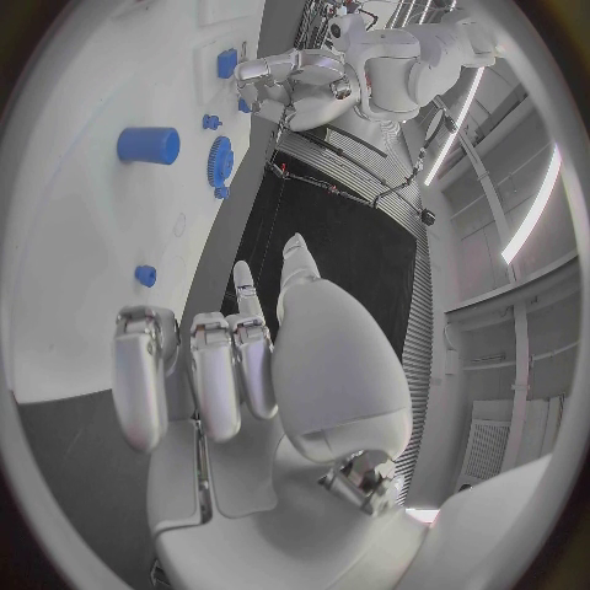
[request] distance from camera to point x=348, y=202, in cm?
[reply] 105.4 cm.
[request] Estimate how far point x=302, y=146 lies from point x=205, y=199 in the physical scene. [cm]
[reply] Close to 131.3 cm.
[request] Say the depth of point x=205, y=199. [cm]
[reply] Maybe 20.6 cm.
[request] the depth at point x=428, y=405, in cm?
[reply] 121.9 cm or so.
[request] Does the gap between the lens and point x=411, y=312 exceed 72 cm?
[reply] Yes
[request] If I'm looking through this camera, how far away is point x=370, y=304, in cm?
[reply] The camera is 106.0 cm from point x=370, y=304.
[request] How far does point x=357, y=204 lie from the point of view of this shot, in cm?
[reply] Somewhere near 107.2 cm.
[request] Please verify whether the lens is less than 80 cm from point x=302, y=146.
[reply] No
